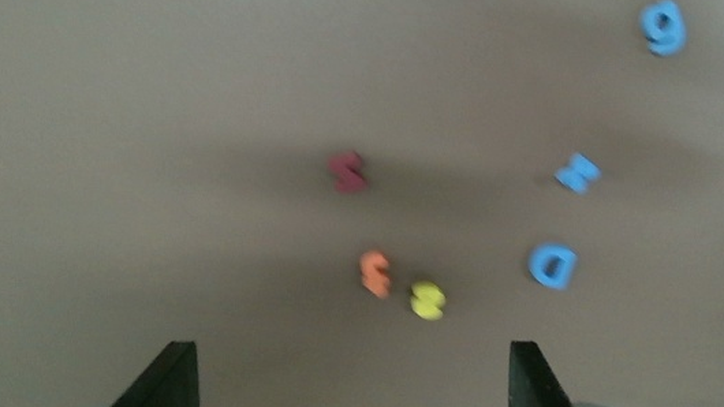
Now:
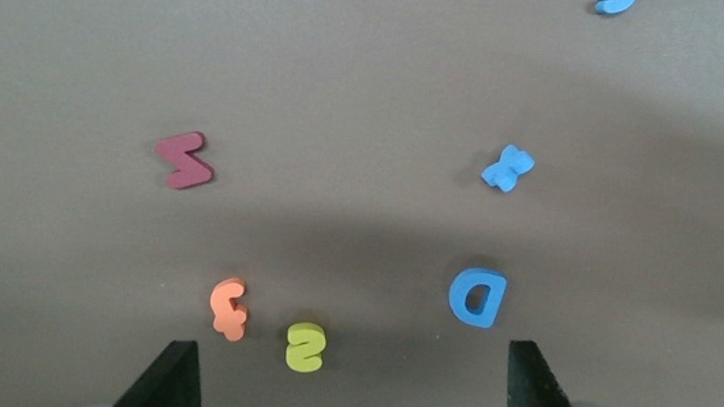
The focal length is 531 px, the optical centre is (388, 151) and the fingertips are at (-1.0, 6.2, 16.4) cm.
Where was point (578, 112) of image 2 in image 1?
[633, 130]
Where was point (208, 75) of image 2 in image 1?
[361, 112]
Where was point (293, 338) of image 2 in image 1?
[417, 293]
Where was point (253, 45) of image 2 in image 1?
[393, 90]
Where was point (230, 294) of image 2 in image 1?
[375, 263]
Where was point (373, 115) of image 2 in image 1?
[478, 135]
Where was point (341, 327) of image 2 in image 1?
[453, 286]
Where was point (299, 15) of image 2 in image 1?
[426, 67]
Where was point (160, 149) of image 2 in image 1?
[328, 165]
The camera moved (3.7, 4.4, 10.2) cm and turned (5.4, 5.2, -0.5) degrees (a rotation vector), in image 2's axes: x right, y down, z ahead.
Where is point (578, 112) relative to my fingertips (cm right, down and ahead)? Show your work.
Match in image 1: (633, 130)
Lens distortion: small
Corrected for the turn = (633, 130) rotated by (-5.4, -5.2, 0.5) degrees = (577, 182)
Shift in y = 182 - 112 = 70 px
Pixels from centre = 182 - 151 = 31 px
Depth = (focal length * move down - pixels from centre * move ahead) / shift = (531 * 4.4 - 31 * 10.2) / 70 = (2336.4 - 316.2) / 70 = 2020.2 / 70 = 28.9 cm
Right of the camera = (x - centre x) * depth / focal length = (578 - 388) * 28.9 / 531 = 10.3 cm
Down from the camera = (y - centre y) * depth / focal length = (112 - 151) * 28.9 / 531 = -2.1 cm
From the fingertips = (right, down, depth) - fingertips = (10.3, -2.1, 28.9) - (-1.0, 6.2, 16.4) = (11.3, -8.3, 12.5) cm
Would closing now pinch that exact spot? no
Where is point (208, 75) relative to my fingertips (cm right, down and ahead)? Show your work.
Match in image 1: (361, 112)
Lens distortion: small
Corrected for the turn = (361, 112) rotated by (-5.4, -5.2, 0.5) degrees = (313, 162)
Shift in x = 313 - 208 = 105 px
Pixels from centre = 313 - 388 = -75 px
Depth = (focal length * move right - pixels from centre * move ahead) / shift = (531 * 3.7 - (-75) * 10.2) / 105 = (1964.7 - (-765)) / 105 = 2729.7 / 105 = 26.0 cm
Right of the camera = (x - centre x) * depth / focal length = (208 - 388) * 26.0 / 531 = -8.8 cm
Down from the camera = (y - centre y) * depth / focal length = (75 - 151) * 26.0 / 531 = -3.7 cm
From the fingertips = (right, down, depth) - fingertips = (-8.8, -3.7, 26.0) - (-1.0, 6.2, 16.4) = (-7.8, -9.9, 9.6) cm
Would closing now pinch that exact spot? no
